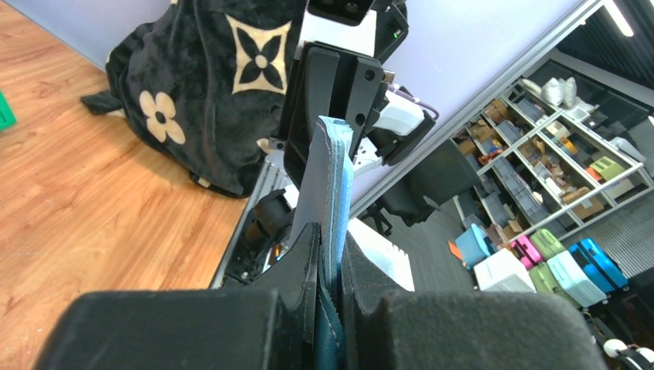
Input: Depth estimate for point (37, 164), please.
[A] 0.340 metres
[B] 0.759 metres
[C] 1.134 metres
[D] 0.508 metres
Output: D
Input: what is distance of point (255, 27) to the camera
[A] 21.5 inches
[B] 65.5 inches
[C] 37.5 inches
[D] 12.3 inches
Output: A
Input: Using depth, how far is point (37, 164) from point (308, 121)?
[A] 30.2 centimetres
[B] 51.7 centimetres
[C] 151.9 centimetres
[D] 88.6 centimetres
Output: B
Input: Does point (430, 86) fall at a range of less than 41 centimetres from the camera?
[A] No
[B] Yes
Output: A
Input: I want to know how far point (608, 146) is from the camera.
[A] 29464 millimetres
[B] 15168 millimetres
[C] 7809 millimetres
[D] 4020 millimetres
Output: D
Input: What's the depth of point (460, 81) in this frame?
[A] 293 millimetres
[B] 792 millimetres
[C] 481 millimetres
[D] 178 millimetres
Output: B
